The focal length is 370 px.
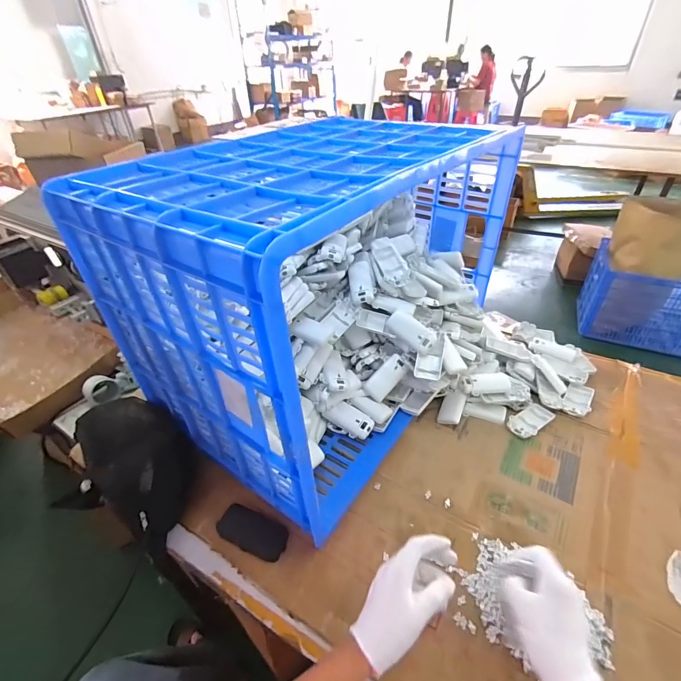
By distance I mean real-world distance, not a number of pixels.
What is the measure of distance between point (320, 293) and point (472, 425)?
1.254 ft

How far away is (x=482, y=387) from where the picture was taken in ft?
2.301

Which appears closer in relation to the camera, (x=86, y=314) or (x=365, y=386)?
(x=365, y=386)

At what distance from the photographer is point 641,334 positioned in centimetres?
173.1

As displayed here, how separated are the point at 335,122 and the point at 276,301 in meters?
0.649

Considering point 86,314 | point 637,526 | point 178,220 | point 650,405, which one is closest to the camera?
point 178,220

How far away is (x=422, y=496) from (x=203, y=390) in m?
0.378

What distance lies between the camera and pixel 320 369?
0.664 meters

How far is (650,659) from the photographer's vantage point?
0.423 m

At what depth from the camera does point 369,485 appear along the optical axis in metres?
0.610

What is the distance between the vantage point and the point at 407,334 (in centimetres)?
66.8

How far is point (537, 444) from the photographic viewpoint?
0.646m

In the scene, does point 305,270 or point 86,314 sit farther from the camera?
point 86,314

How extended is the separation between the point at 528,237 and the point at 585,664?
260.9 cm

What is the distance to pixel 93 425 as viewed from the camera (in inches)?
26.35

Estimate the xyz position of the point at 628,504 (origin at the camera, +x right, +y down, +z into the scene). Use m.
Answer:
(0.438, 0.249, 0.557)

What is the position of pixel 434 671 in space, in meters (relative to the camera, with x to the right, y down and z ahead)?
(0.111, 0.389, 0.430)

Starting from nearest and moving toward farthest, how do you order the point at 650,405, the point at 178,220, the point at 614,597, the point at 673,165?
1. the point at 178,220
2. the point at 614,597
3. the point at 650,405
4. the point at 673,165

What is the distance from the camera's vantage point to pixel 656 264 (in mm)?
1577

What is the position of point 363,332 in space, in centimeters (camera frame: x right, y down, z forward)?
(4.6, -1.6, 72.1)

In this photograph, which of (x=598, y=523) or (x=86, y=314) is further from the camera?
(x=86, y=314)

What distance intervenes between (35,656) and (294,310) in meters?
1.089

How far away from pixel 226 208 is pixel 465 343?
1.707ft
